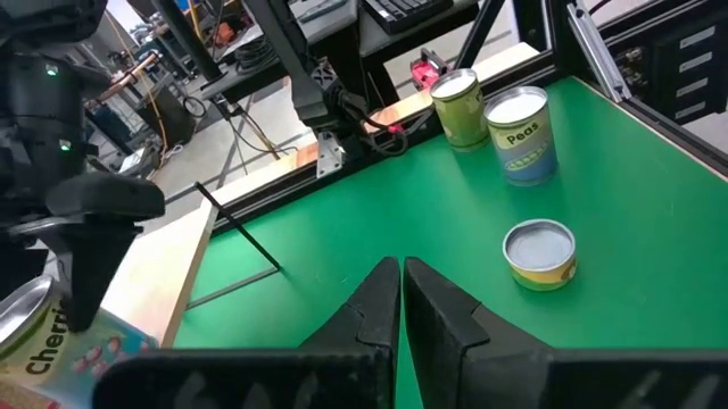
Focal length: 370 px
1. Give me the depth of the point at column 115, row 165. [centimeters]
385.1
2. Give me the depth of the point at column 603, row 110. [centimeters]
47.5
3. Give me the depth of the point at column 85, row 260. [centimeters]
24.8
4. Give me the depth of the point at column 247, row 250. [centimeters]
61.4
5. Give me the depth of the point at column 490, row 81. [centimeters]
60.3
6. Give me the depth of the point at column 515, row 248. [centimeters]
36.2
